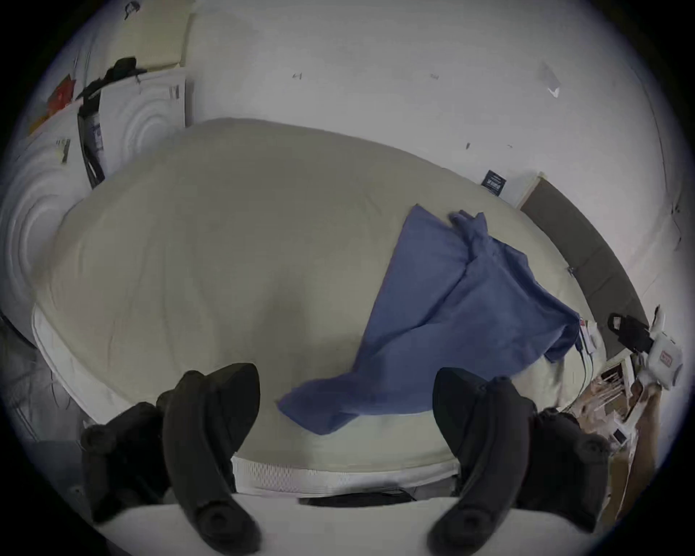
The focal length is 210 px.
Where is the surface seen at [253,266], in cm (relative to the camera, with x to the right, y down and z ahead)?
(-11.9, -1.5, 24.1)

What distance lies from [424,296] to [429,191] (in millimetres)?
436

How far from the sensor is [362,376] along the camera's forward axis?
0.194m

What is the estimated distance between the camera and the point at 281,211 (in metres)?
0.319

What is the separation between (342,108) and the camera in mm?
791

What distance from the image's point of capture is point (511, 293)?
34.1 centimetres

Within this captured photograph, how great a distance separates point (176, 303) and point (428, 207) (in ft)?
1.771

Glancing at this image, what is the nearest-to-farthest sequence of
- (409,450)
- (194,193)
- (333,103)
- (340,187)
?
(409,450) → (194,193) → (340,187) → (333,103)

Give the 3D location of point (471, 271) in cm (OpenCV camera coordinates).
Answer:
(23.2, -1.4, 34.2)

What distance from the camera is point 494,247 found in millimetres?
429

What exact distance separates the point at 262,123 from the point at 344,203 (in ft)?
2.607

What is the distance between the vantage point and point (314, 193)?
37.6 centimetres

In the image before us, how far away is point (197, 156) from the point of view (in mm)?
400

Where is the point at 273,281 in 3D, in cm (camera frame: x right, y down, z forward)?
(-9.0, 0.4, 23.6)

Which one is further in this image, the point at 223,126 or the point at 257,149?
the point at 223,126

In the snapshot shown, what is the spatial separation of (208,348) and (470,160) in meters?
1.395

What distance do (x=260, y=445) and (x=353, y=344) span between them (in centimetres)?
14.2

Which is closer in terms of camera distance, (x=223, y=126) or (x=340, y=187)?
(x=340, y=187)

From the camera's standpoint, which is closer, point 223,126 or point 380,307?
point 380,307

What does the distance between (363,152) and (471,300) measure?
64.5 centimetres

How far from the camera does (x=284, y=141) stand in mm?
571

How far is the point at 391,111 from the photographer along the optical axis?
79.3cm

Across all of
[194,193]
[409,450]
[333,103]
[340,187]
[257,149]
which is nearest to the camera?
[409,450]
